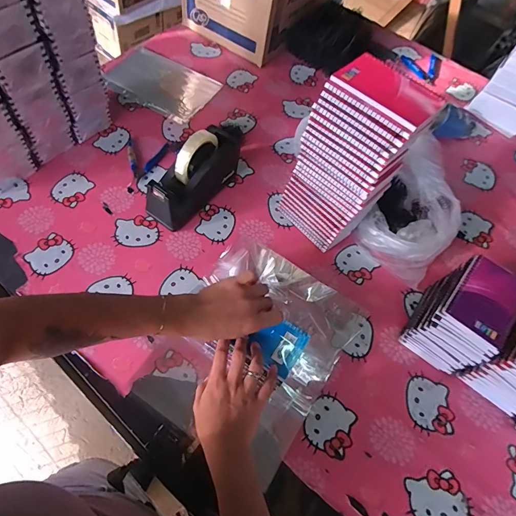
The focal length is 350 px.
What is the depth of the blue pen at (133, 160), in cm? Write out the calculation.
Edges: (128, 138), (136, 177)
Real span across the view ~ 8.5 cm
Span in pixels = sqrt((136 - 128)**2 + (177 - 138)**2) = 40 px
Depth = focal length * real span / span in pixels = 350 * 8.5 / 40 = 74.4 cm
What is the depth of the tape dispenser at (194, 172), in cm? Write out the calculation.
Edges: (238, 126), (156, 220)
Real span across the view ~ 23.8 cm
Span in pixels = sqrt((238 - 156)**2 + (220 - 126)**2) = 125 px
Depth = focal length * real span / span in pixels = 350 * 23.8 / 125 = 66.6 cm
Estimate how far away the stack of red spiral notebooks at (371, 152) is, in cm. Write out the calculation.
Edges: (400, 72), (294, 227)
Real span across the view ~ 31.2 cm
Span in pixels = sqrt((400 - 294)**2 + (227 - 72)**2) = 188 px
Depth = focal length * real span / span in pixels = 350 * 31.2 / 188 = 58.1 cm
